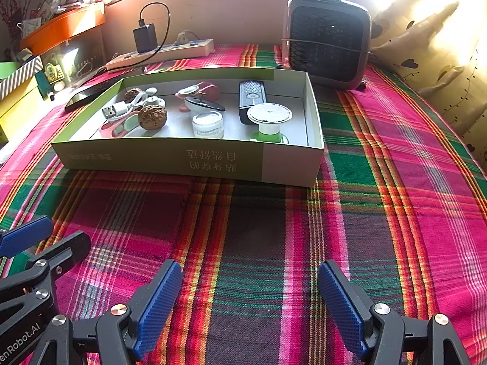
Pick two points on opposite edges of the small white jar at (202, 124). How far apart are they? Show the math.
Physical size ≈ 2.7 cm
Opposite edges: (191, 124), (223, 124)
Size in the image = 223 - 191 = 32 px
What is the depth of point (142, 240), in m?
0.133
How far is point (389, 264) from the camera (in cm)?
11.9
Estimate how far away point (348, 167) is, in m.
0.171
